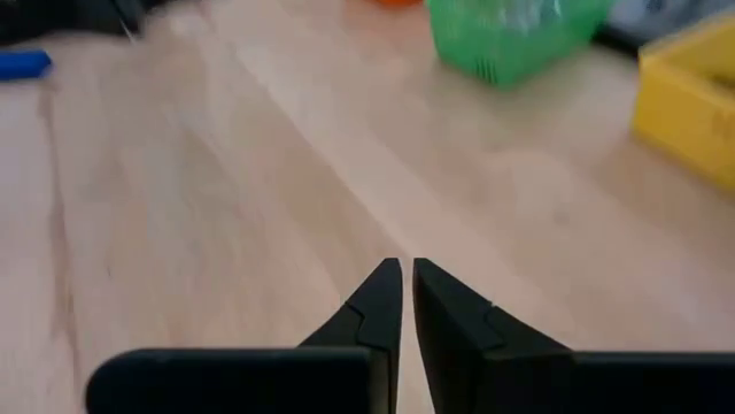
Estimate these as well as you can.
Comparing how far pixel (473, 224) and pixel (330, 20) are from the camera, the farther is pixel (330, 20).
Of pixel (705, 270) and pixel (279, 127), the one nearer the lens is pixel (705, 270).
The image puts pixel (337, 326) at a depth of 6.6 centimetres.
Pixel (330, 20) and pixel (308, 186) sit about 29.9 centimetres from each other.
